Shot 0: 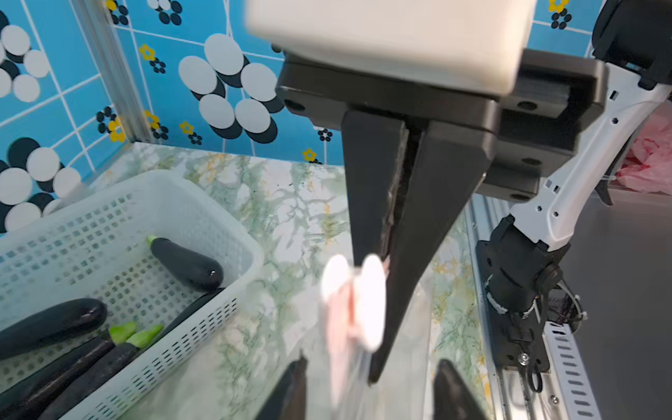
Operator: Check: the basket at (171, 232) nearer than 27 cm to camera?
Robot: No.
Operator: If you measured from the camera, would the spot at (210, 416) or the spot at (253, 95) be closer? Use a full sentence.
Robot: From the camera's viewpoint, the closer of the spot at (210, 416) and the spot at (253, 95) is the spot at (210, 416).
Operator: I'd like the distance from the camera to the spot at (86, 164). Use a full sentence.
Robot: From the viewpoint of this photo, the spot at (86, 164) is 73.4 cm away.
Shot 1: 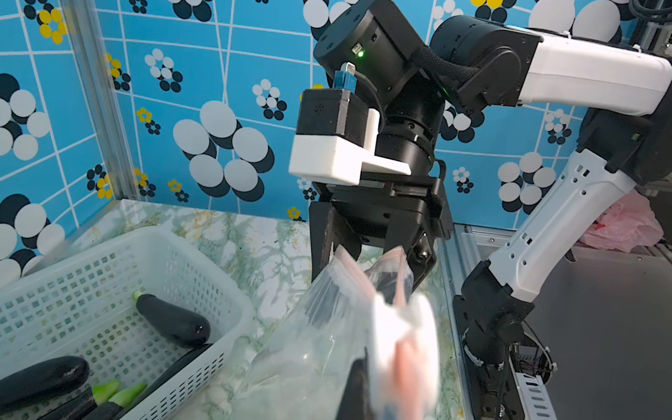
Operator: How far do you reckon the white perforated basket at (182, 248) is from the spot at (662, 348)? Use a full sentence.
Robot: The vector from the white perforated basket at (182, 248) to the spot at (662, 348) has a length of 81.6 cm.
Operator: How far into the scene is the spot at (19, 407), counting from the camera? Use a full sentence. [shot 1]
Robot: Seen from the camera, the spot at (19, 407) lies at a depth of 46.7 cm.
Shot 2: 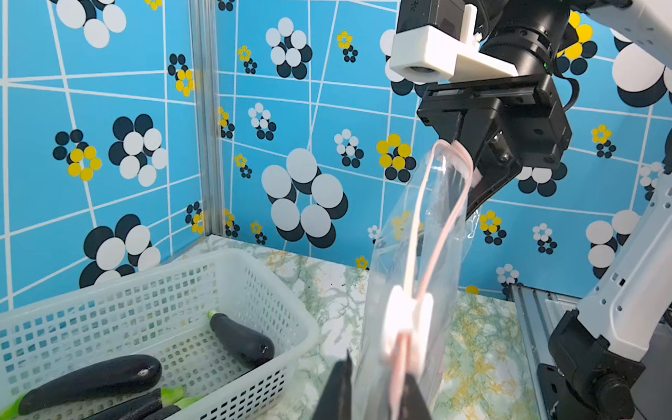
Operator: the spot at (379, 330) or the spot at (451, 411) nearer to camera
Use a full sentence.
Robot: Looking at the spot at (379, 330) and the spot at (451, 411), the camera sits closer to the spot at (379, 330).
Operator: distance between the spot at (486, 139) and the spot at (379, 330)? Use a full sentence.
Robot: Measured in 3D, the distance from the spot at (486, 139) to the spot at (379, 330) is 17.8 cm.
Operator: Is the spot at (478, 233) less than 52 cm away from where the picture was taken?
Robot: No.
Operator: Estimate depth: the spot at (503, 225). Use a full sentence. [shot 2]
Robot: The spot at (503, 225) appears at a camera distance of 73.2 cm.
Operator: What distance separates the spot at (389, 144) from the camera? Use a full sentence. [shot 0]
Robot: The camera depth at the spot at (389, 144) is 10.6 cm.
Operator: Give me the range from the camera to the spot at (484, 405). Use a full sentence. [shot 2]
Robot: The camera sees the spot at (484, 405) at a depth of 49.8 cm.
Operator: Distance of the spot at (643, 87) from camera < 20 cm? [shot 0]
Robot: No.
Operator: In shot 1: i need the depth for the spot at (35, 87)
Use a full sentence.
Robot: The image puts the spot at (35, 87) at a depth of 63.5 cm.
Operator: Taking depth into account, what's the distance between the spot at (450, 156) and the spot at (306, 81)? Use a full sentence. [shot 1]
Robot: From the spot at (450, 156) to the spot at (306, 81) it is 34.4 cm.
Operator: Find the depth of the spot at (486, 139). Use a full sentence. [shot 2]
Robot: Relative to the camera, the spot at (486, 139) sits at a depth of 22.7 cm.
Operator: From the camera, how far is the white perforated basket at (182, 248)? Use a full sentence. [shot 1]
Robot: The camera sees the white perforated basket at (182, 248) at a depth of 56.4 cm.
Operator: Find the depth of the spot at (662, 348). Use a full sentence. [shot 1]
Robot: The camera depth at the spot at (662, 348) is 58.5 cm.
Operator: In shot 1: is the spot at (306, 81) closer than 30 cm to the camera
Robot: No.
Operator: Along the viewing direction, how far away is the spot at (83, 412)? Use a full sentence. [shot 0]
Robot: Along the camera's viewing axis, the spot at (83, 412) is 35.1 cm out.
